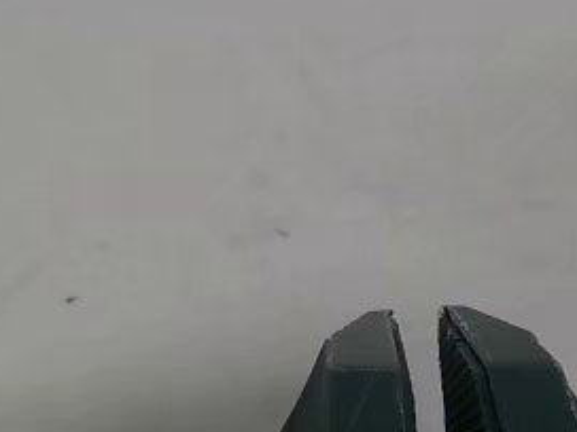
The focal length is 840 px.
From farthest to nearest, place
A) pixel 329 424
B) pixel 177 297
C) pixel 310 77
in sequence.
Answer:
pixel 310 77
pixel 177 297
pixel 329 424

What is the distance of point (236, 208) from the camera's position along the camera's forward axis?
0.17m

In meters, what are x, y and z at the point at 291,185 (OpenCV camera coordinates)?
(0.001, -0.006, 0.178)

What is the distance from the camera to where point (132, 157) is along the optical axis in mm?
192

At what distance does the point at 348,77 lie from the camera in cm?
20.7

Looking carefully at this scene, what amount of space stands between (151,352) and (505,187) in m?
0.08

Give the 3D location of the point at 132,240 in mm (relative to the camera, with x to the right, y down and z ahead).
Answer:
(-31, 5, 170)

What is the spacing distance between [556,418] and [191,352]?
0.279 ft

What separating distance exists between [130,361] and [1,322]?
28mm

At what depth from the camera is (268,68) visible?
8.43 inches

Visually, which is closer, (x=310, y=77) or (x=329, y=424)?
(x=329, y=424)

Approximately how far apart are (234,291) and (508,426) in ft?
0.30

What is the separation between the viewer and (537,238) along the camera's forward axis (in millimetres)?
158

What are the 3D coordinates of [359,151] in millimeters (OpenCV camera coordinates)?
(16, -14, 185)

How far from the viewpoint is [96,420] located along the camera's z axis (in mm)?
135

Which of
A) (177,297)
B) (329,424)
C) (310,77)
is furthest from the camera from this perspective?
(310,77)

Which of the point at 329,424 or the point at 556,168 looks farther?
the point at 556,168

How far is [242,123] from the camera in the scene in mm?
197

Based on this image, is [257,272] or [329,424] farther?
[257,272]

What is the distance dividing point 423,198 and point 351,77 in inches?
1.93

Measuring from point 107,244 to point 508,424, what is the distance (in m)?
0.12

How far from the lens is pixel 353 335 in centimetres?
8.9

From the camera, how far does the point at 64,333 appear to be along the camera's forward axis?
0.15 meters
